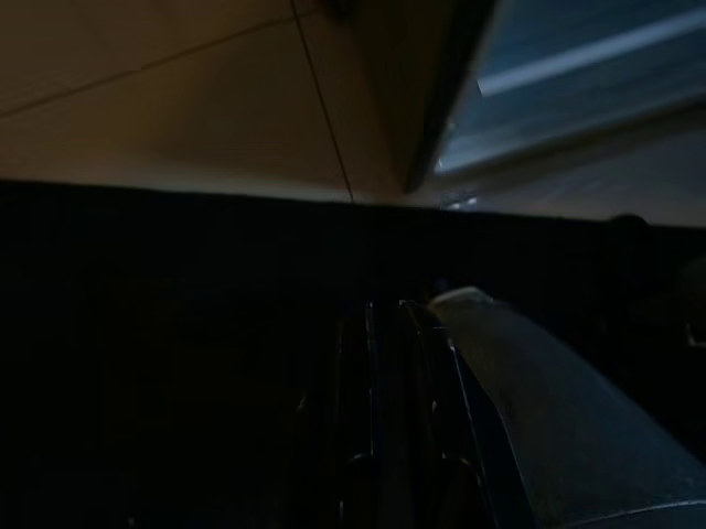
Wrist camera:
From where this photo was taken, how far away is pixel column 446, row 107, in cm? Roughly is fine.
35 centimetres from the camera.
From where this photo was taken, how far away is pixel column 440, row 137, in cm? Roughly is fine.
42 centimetres from the camera.
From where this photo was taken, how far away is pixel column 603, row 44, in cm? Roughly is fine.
33 centimetres from the camera.
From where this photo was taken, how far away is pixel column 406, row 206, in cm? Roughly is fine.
62 centimetres from the camera.
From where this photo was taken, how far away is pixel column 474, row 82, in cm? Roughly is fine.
33 centimetres from the camera.
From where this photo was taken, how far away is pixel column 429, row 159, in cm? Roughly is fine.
48 centimetres from the camera.
